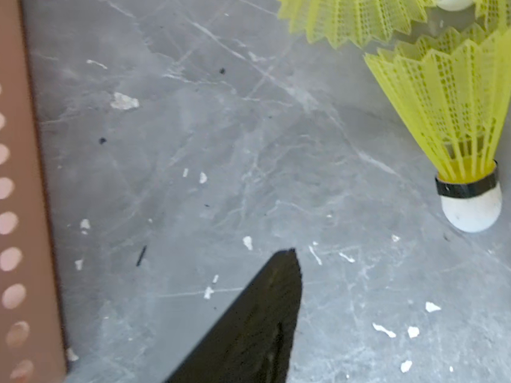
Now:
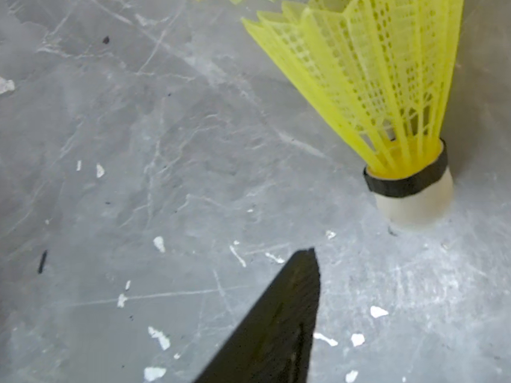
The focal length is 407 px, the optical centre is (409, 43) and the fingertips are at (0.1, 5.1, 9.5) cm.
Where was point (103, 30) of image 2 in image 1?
[221, 63]
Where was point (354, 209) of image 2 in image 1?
[416, 217]
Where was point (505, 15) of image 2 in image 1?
out of view
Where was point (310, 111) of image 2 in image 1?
[385, 135]
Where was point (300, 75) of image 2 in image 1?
[396, 100]
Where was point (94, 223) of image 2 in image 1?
[192, 222]
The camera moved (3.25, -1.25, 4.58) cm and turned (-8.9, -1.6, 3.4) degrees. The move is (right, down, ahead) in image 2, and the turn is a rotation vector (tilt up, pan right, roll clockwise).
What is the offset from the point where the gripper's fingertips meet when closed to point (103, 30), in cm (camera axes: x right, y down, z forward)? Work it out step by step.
In image 1: (221, 63)
Lens distortion: small
Corrected for the turn = (221, 63) rotated by (8.9, 1.6, -3.4) degrees = (234, 10)
Parallax in x = 234 − 103 = 131 px
Pixels from centre = 234 − 409 = -175 px
Depth = (focal length × move right − pixels from centre × move ahead) / parallax = (407 × 3.25 − (-175) × 4.58) / 131 = (1322.75 − (-801.5)) / 131 = 2124.25 / 131 = 16.2 cm
Right of the camera = (x − centre x) × depth / focal length = (103 − 409) × 16.2 / 407 = -12.2 cm
Down from the camera = (y − centre y) × depth / focal length = (30 − 43) × 16.2 / 407 = -0.5 cm
Offset = (right, down, depth) − fingertips = (-12.2, -0.5, 16.2) − (0.1, 5.1, 9.5) = (-12.3, -5.6, 6.7) cm
Between the fingers? no
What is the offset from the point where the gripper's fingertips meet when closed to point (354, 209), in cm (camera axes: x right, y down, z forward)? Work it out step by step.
In image 1: (416, 217)
Lens distortion: small
Corrected for the turn = (416, 217) rotated by (8.9, 1.6, -3.4) degrees = (435, 146)
Parallax in x = 435 − 354 = 81 px
Pixels from centre = 435 − 409 = 26 px
Depth = (focal length × move right − pixels from centre × move ahead) / parallax = (407 × 3.25 − 26 × 4.58) / 81 = (1322.75 − 119.08) / 81 = 1203.67 / 81 = 14.9 cm
Right of the camera ≈ -2.0 cm
Down from the camera ≈ 5.7 cm
Offset = (right, down, depth) − fingertips = (-2.0, 5.7, 14.9) − (0.1, 5.1, 9.5) = (-2.1, 0.6, 5.4) cm
Between the fingers? no
